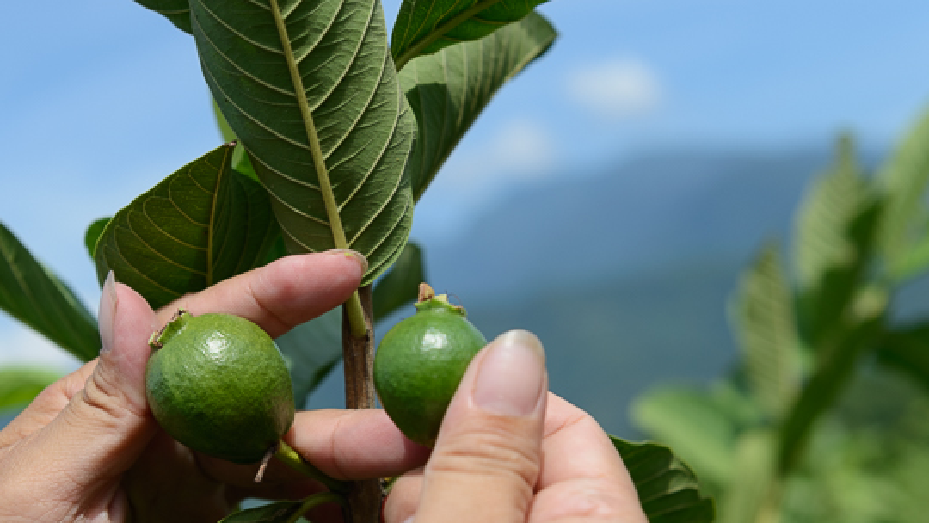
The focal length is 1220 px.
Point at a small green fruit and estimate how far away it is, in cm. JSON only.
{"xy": [425, 365], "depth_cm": 24.4}
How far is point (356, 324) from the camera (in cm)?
28.0
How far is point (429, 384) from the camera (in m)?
0.244
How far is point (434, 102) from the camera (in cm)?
30.4
